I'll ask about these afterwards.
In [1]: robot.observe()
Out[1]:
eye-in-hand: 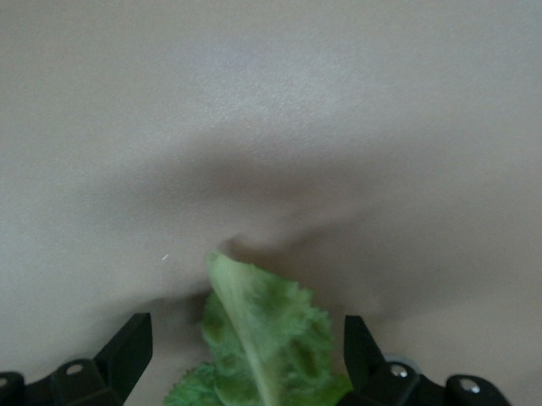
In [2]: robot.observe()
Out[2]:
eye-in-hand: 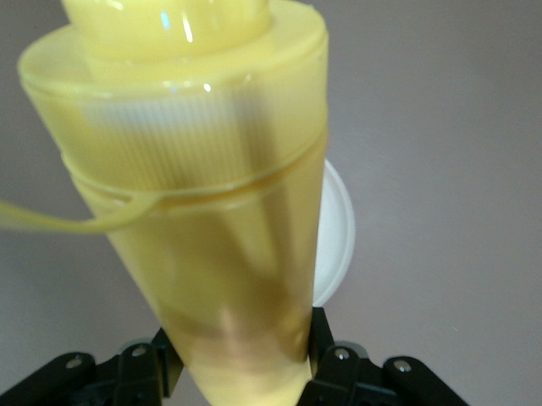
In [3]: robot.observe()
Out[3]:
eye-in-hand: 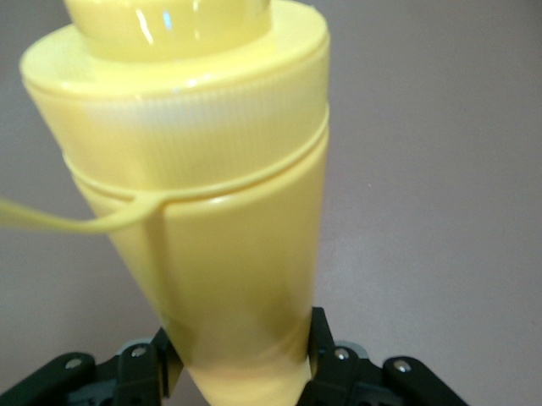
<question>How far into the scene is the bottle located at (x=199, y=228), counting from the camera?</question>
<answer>7.7 cm</answer>
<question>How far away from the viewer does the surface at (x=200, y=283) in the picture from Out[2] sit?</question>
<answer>8.2 cm</answer>
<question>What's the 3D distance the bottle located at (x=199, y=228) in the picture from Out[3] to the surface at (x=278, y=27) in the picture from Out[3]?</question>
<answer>8.5 cm</answer>
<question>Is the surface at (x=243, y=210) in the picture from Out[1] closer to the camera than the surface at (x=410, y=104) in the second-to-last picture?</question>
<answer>Yes</answer>
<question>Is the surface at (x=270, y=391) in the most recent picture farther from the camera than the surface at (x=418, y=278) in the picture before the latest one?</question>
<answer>No</answer>
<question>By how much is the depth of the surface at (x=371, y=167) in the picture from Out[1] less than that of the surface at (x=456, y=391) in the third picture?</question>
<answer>14.4 cm</answer>
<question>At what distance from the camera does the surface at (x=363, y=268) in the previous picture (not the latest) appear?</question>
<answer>33.7 cm</answer>
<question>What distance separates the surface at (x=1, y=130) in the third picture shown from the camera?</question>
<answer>46.5 cm</answer>
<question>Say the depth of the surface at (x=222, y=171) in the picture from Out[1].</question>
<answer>15.3 cm</answer>
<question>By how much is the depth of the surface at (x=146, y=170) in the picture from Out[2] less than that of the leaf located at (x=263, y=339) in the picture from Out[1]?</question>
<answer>7.4 cm</answer>
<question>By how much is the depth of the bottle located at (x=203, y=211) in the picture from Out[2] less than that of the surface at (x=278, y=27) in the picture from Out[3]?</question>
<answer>4.3 cm</answer>
